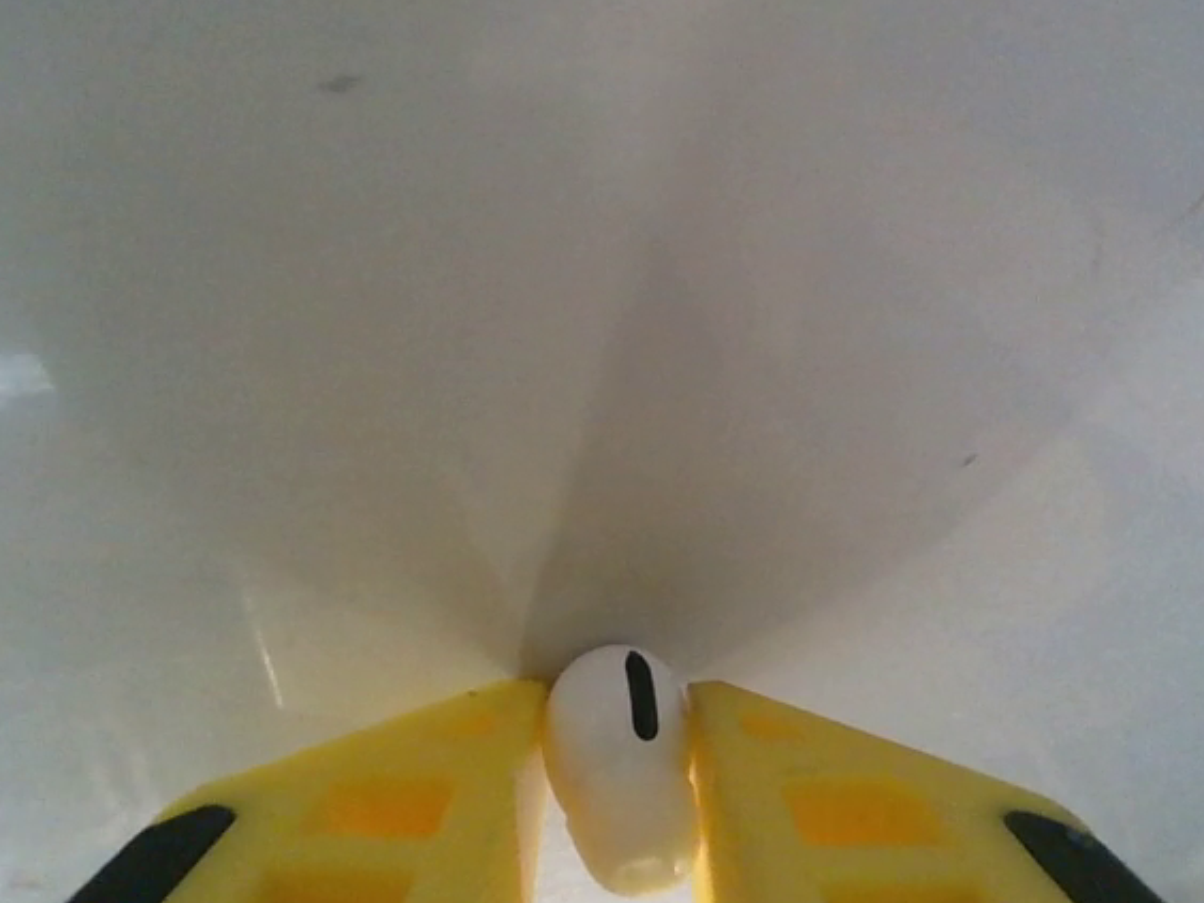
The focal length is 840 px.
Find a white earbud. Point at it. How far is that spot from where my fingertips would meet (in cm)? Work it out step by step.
Where the fingertips would meet: pixel (614, 723), depth ≈ 9.4 cm
White earbud: pixel (618, 752), depth ≈ 8.0 cm
Forward = object depth - fingertip depth = 8.0 - 9.4 = -1.4 cm
Right of the fingertips ≈ 0.0 cm
Down from the fingertips ≈ -0.2 cm
Total distance = √(forward² + right² + down²) = √((-1.4)² + 0.0² + (-0.2)²) = 1.4 cm
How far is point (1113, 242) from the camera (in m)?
0.08
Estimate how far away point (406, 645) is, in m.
0.08
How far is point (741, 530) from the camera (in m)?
0.09
